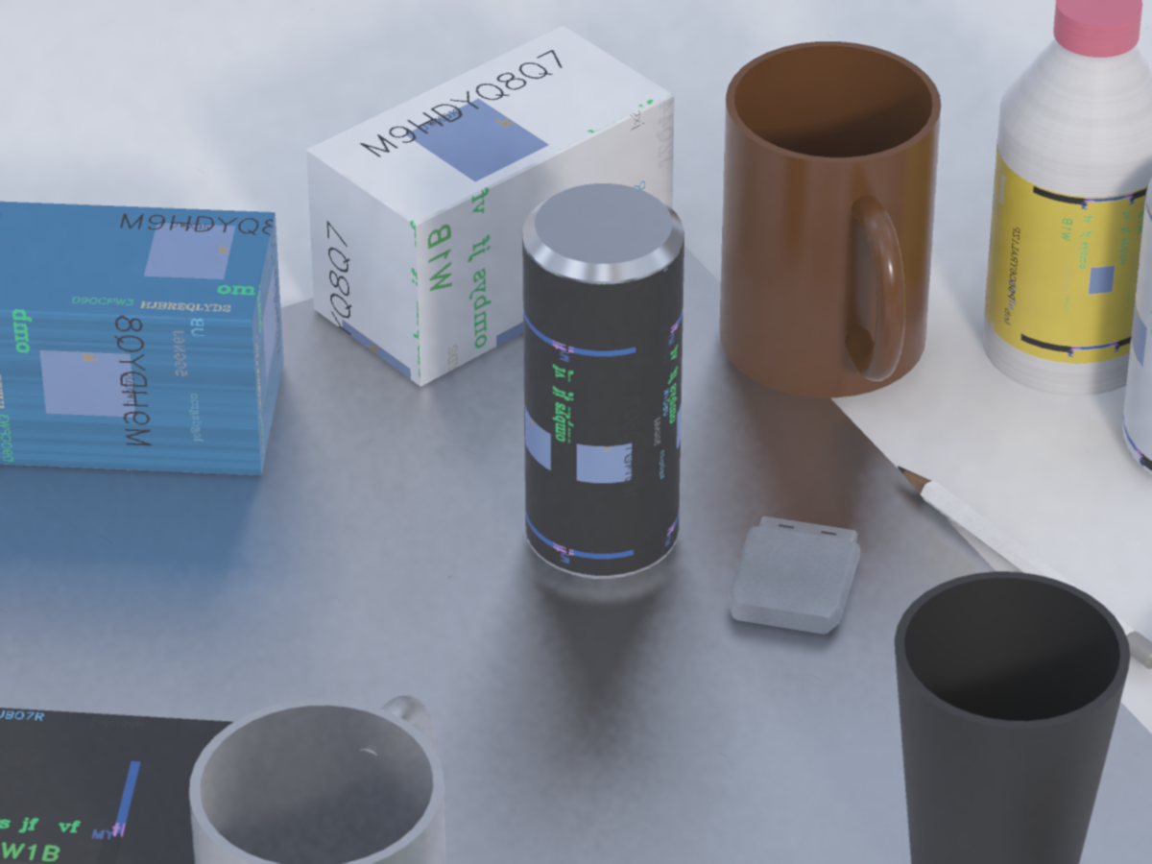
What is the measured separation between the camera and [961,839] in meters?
1.27

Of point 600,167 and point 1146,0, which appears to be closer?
point 600,167

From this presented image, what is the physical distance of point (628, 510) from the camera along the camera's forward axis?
4.656 ft

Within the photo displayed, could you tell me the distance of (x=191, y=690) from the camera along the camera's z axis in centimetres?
139.8

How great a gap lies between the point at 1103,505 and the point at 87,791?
15.07 inches

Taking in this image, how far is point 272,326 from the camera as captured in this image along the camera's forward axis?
4.910ft

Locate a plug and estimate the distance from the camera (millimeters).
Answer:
(794,575), 1430 millimeters

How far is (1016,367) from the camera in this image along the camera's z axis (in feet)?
5.01

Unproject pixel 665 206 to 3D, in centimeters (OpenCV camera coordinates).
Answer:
(2.9, -7.4, 138.2)

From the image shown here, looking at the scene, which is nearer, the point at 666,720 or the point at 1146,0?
the point at 666,720

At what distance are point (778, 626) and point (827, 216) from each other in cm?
15.0

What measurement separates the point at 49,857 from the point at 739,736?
0.766 feet

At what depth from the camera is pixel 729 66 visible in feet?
5.55

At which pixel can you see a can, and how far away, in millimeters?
(602, 379), 1382 millimeters

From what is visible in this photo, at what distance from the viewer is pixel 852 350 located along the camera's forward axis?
1.50m

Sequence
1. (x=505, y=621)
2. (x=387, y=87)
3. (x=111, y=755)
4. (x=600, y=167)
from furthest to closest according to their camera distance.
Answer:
(x=387, y=87) → (x=600, y=167) → (x=505, y=621) → (x=111, y=755)

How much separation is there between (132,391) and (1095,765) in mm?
386

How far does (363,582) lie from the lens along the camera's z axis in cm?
144.1

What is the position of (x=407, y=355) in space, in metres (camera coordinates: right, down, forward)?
(-0.061, -0.028, 1.522)
